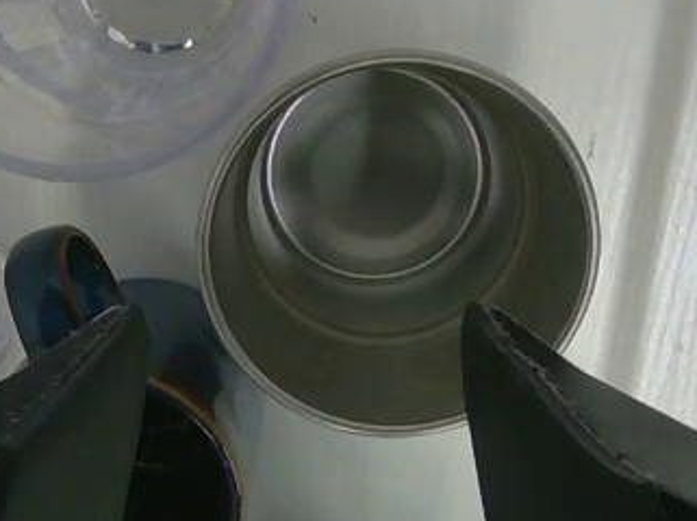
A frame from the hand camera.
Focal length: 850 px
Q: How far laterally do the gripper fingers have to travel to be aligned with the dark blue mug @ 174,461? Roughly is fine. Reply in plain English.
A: Roughly 1 inch left.
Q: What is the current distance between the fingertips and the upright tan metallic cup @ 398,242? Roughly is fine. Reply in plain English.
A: That's about 4 inches.
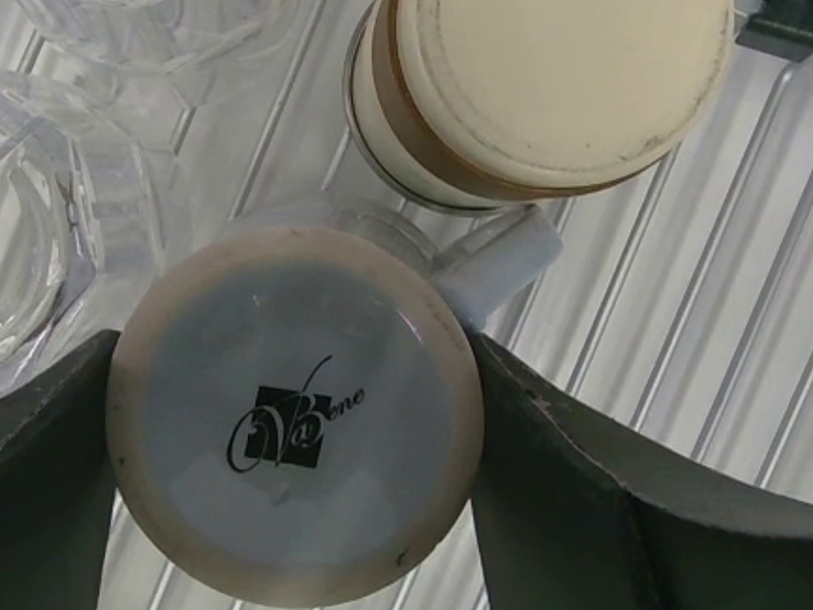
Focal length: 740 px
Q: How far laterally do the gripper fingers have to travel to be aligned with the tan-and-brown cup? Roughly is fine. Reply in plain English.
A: Roughly 2 inches right.
